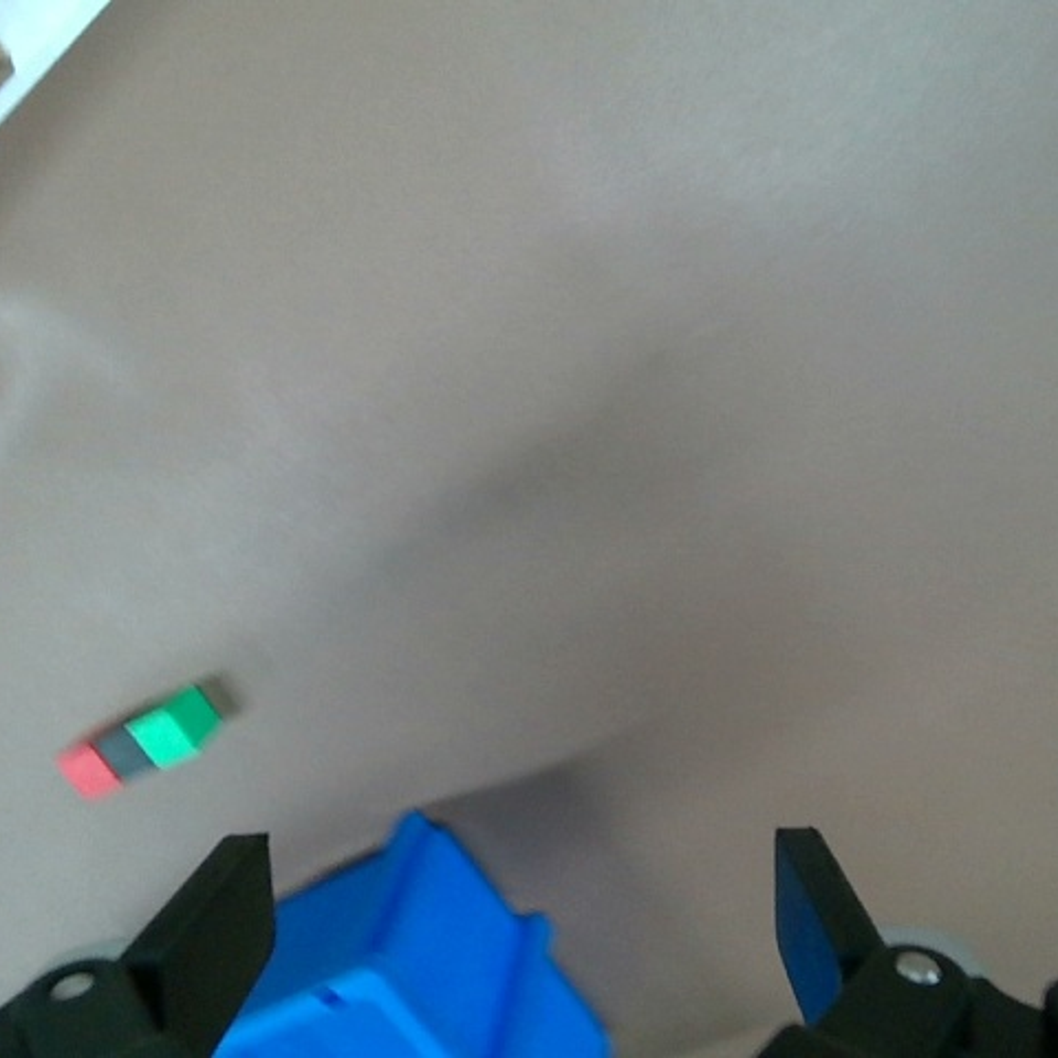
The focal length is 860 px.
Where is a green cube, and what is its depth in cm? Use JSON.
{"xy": [170, 732], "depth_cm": 56.7}
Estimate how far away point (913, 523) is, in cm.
48.5
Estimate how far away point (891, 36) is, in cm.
40.3
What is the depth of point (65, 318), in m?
0.505
